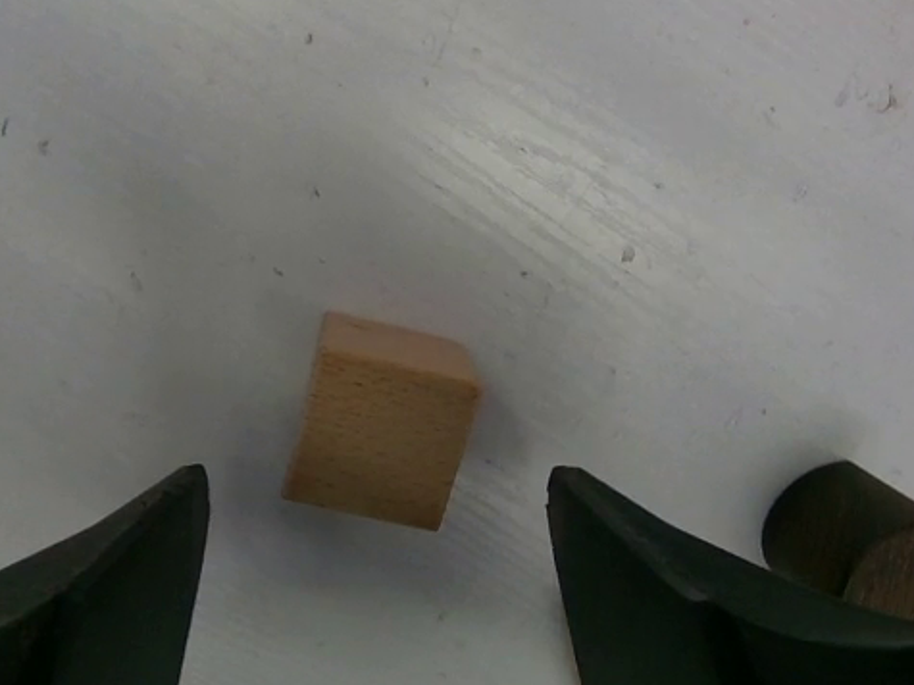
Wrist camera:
To reach the dark brown rounded wood block @ (845, 535), does the tan cube @ (397, 391) need to go left or right, judging by the image?
Answer: right
For the tan cube @ (397, 391) to reach the dark brown rounded wood block @ (845, 535), which vertical direction in the image does it need to move?
Answer: down
Check this for me: is the tan cube @ (397, 391) narrower than 0.06 metres? (yes/no)
Answer: yes
